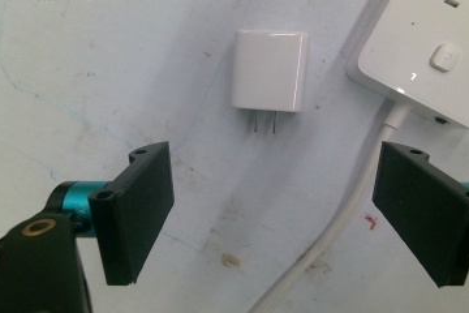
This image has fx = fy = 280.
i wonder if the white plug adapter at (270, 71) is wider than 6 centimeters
no
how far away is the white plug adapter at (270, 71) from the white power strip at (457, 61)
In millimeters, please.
104
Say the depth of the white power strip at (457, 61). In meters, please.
0.155
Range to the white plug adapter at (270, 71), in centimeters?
17.2
